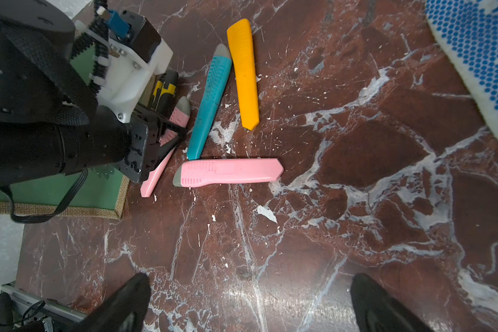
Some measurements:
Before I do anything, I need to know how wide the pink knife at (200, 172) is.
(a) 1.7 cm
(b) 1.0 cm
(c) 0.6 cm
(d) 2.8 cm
d
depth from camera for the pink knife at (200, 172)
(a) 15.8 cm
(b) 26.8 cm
b
